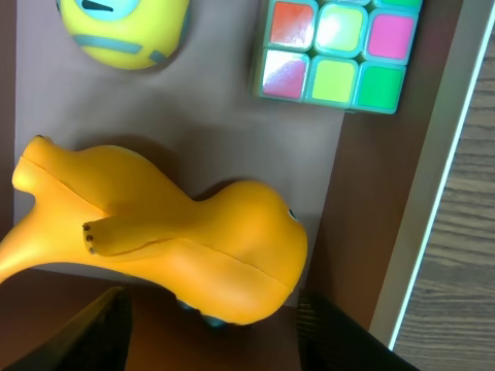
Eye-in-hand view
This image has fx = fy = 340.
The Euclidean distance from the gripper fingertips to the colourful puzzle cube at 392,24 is 122 millimetres.
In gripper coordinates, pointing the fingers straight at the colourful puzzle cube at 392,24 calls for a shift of 70 millimetres right and 74 millimetres up.
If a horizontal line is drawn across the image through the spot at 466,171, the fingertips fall below it.
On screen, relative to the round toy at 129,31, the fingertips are lower.
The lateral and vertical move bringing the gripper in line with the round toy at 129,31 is 32 millimetres left and 71 millimetres up.
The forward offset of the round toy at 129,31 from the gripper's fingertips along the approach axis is 78 millimetres.
